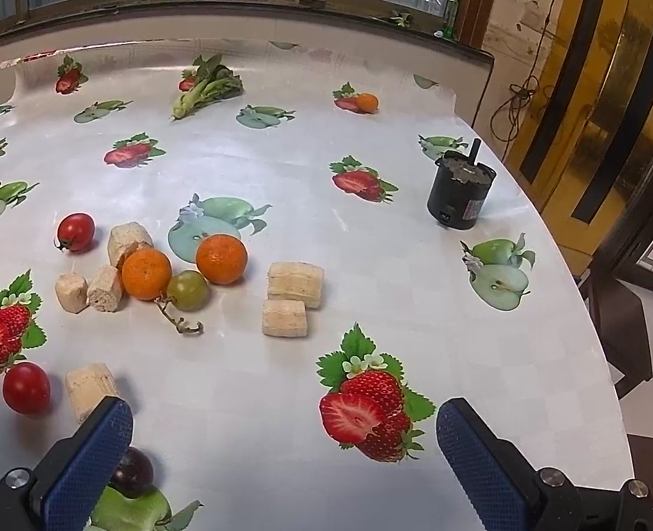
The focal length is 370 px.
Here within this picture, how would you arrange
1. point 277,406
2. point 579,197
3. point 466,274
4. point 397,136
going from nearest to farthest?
1. point 277,406
2. point 466,274
3. point 397,136
4. point 579,197

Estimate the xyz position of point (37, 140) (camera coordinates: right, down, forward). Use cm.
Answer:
(-40.2, -19.2, 37.7)

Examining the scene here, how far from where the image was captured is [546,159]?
1.183 metres

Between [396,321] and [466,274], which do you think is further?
[466,274]

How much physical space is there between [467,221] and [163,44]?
1.841ft

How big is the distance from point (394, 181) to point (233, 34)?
1.130 meters

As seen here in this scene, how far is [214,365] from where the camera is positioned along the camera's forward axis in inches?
8.24

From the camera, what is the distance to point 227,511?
0.489ft

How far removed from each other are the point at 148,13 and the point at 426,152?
1264mm

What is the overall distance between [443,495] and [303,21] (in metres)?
1.383

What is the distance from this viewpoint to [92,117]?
0.436 meters

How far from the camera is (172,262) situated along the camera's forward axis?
10.32 inches

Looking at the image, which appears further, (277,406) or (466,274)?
(466,274)

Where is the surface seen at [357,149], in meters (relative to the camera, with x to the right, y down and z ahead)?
(0.042, -0.149, 0.456)

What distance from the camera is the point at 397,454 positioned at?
0.622ft

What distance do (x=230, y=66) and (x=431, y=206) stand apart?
428 millimetres

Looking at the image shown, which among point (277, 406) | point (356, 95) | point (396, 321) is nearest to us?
point (277, 406)

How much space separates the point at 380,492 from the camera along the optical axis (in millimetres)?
171

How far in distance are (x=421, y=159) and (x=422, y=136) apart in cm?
9.0

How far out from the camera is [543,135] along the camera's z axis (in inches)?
46.69

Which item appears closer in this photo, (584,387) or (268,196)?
(584,387)

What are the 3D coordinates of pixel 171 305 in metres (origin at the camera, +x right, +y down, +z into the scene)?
(-0.106, 0.027, 0.234)

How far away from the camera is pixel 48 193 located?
0.972 feet
